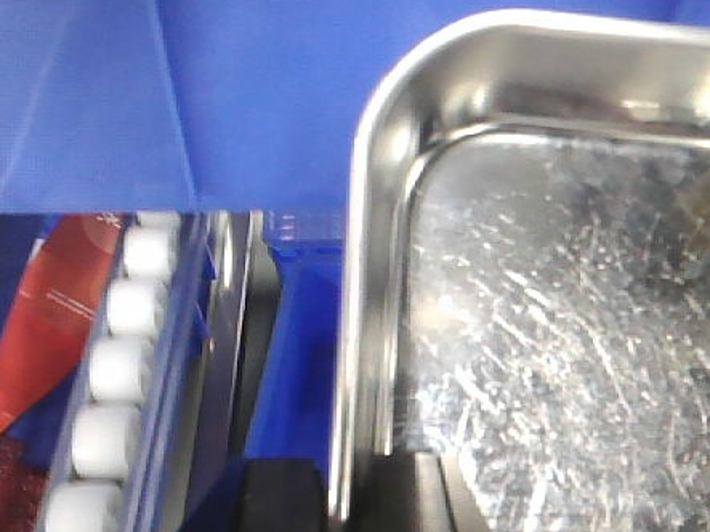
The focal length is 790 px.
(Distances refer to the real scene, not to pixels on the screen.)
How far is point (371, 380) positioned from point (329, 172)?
0.217 meters

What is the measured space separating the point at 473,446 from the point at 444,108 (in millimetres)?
72

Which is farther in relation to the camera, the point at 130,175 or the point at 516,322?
the point at 130,175

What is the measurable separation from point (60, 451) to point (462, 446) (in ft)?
0.720

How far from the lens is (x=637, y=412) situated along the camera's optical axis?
163mm

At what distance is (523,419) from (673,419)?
3.3 centimetres

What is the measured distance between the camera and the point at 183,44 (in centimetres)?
29.2

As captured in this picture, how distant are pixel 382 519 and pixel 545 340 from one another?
0.072 m

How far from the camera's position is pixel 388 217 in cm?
16.9

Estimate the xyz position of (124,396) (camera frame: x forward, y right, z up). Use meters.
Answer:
(0.335, -0.099, -0.056)

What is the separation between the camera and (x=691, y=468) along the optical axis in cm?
16.1

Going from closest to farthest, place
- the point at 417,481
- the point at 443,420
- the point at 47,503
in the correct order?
the point at 417,481, the point at 443,420, the point at 47,503

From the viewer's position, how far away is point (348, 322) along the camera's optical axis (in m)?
0.133

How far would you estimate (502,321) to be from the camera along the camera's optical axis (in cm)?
16.0

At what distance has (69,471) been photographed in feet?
1.009

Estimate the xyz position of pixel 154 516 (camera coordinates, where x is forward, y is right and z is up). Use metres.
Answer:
(0.316, -0.081, -0.101)

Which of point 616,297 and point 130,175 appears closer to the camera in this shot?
point 616,297

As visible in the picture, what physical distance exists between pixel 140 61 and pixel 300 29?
2.45 inches

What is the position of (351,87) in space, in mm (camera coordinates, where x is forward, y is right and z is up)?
(317, -1, 71)

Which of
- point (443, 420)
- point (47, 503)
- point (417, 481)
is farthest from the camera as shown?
point (47, 503)

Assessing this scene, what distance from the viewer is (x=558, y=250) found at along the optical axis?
0.549 ft

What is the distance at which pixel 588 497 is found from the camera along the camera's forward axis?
15.4 centimetres

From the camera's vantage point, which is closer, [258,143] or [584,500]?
[584,500]
